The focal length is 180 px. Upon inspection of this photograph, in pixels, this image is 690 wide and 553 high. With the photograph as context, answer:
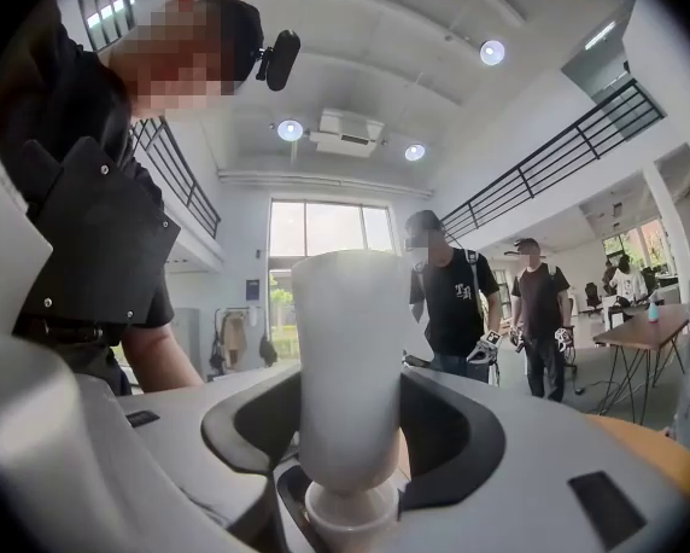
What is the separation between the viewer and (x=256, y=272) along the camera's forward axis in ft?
15.94

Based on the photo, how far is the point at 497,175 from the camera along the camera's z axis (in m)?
3.78

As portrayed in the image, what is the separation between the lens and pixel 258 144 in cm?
490.1

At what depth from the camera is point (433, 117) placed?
177.93 inches

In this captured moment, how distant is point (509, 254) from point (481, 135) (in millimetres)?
4070

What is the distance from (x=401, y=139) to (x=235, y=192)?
234.71 inches

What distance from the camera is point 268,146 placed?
16.616 feet

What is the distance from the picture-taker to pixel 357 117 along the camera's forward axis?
159.78 inches

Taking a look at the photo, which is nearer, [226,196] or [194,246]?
[194,246]

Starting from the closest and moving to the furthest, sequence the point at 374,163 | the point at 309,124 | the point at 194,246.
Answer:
the point at 194,246 < the point at 309,124 < the point at 374,163

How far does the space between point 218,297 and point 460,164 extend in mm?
8546

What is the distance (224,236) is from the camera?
474.5cm

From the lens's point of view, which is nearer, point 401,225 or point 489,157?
point 489,157

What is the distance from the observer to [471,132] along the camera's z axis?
13.710ft

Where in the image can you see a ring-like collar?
(348, 516)

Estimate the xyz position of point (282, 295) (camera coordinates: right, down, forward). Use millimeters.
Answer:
(-1832, 553, 5225)

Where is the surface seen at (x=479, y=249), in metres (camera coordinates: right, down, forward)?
(4.159, -0.833, 4.797)

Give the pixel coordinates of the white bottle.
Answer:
(348, 365)

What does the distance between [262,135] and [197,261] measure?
169.56 inches
